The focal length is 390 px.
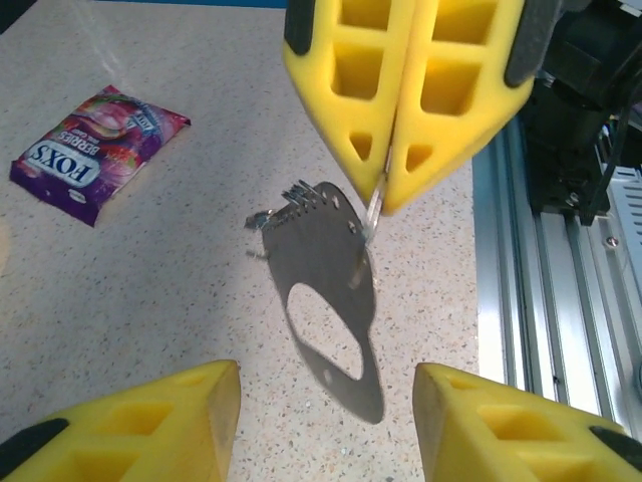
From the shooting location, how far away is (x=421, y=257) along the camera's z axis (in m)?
0.359

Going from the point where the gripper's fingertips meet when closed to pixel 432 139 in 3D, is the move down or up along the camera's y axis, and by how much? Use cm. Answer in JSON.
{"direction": "up", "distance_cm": 5.5}

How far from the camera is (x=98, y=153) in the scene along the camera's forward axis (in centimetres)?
41.1

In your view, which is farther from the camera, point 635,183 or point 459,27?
point 635,183

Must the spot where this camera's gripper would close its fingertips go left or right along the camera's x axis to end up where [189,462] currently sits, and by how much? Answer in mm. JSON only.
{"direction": "left", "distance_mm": 24}

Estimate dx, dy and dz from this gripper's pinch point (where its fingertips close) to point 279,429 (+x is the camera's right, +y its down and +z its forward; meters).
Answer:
(-0.032, 0.106, 0.195)

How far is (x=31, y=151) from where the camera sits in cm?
42.0

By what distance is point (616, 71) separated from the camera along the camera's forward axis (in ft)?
0.993

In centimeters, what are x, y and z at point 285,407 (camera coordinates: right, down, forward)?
(-2.7, 12.7, 29.6)

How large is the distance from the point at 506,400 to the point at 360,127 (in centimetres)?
6.0

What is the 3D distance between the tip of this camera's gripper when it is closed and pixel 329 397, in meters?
0.224

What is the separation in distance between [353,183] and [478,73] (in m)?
0.033

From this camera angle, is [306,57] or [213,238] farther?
[213,238]

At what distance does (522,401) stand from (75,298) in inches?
15.15

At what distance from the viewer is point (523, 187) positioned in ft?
1.304

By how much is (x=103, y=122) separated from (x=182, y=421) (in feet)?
1.490

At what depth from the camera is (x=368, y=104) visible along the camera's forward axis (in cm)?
8.0

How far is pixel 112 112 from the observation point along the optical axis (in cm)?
43.6

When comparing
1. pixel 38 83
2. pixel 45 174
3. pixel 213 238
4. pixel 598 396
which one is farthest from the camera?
pixel 38 83

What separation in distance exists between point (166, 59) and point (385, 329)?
481mm

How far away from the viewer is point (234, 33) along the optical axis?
0.572 m

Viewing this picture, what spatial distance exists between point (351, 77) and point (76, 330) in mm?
352

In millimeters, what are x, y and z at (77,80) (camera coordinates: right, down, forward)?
(-334, -219, 530)

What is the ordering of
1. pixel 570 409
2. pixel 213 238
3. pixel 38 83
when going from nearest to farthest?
1. pixel 570 409
2. pixel 213 238
3. pixel 38 83

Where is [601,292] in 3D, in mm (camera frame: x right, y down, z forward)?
(241, 45, 332)

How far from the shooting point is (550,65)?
0.343 m
